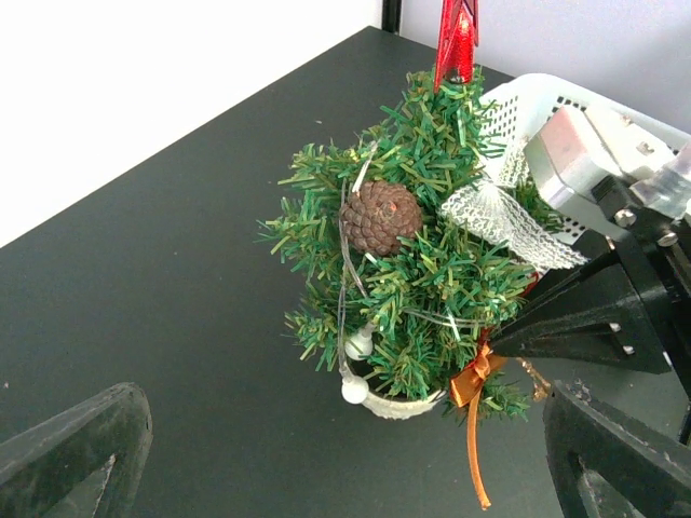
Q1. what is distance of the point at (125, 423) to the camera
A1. It's 0.088 meters away.

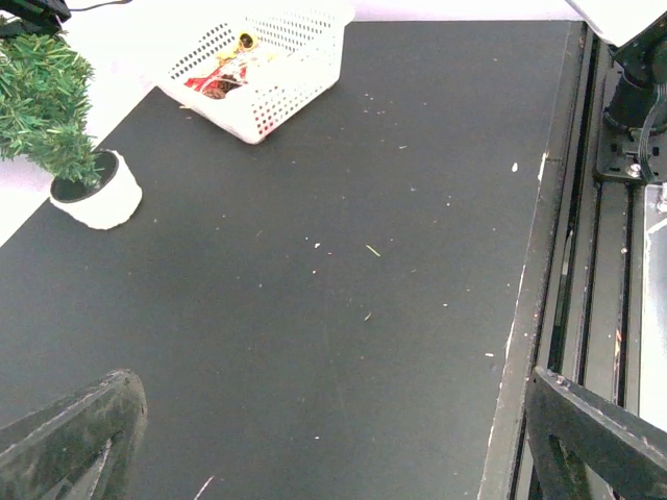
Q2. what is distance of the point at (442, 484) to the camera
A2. It's 0.320 meters away.

